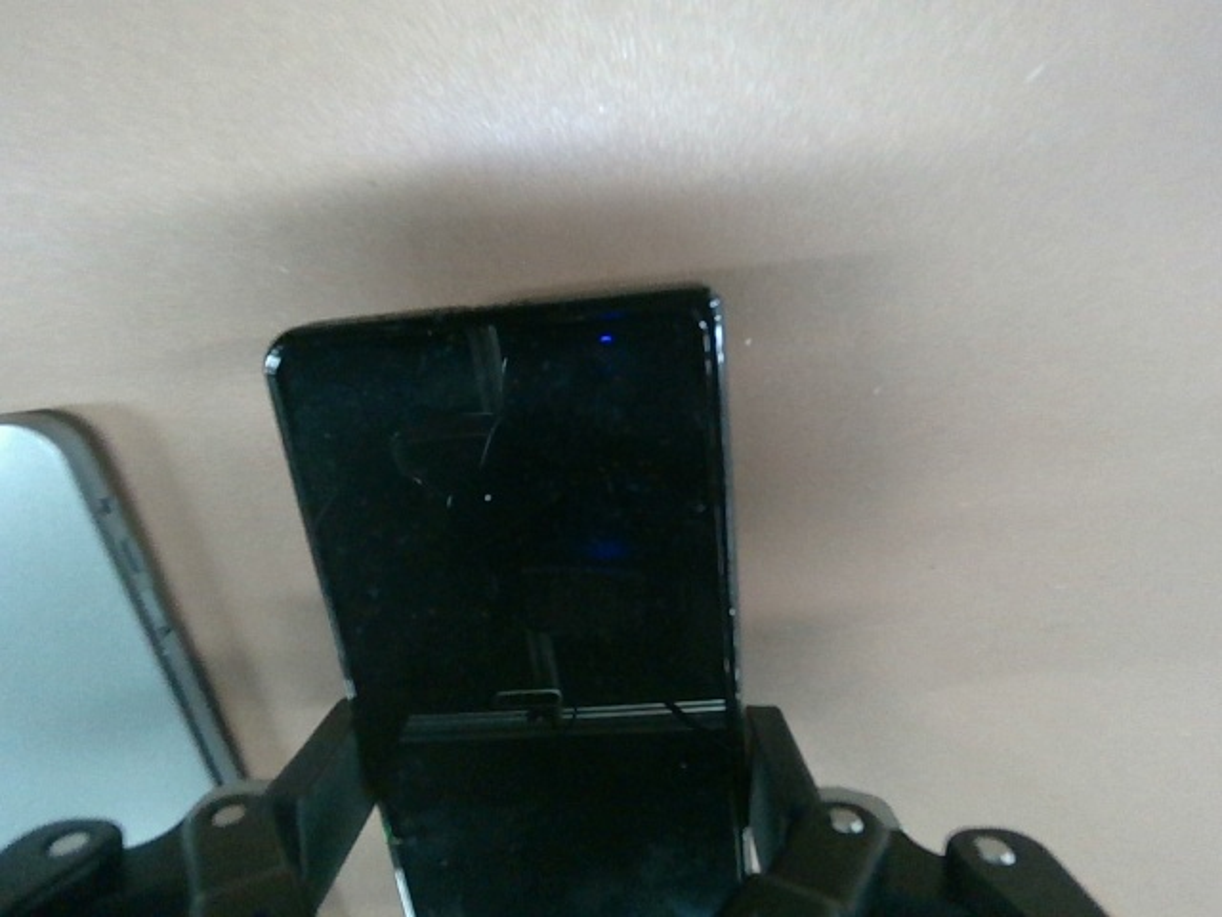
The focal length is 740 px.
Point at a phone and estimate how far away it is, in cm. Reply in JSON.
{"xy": [510, 476], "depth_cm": 11.9}
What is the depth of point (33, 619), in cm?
15.7
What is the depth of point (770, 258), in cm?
13.9
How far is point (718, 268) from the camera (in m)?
0.14
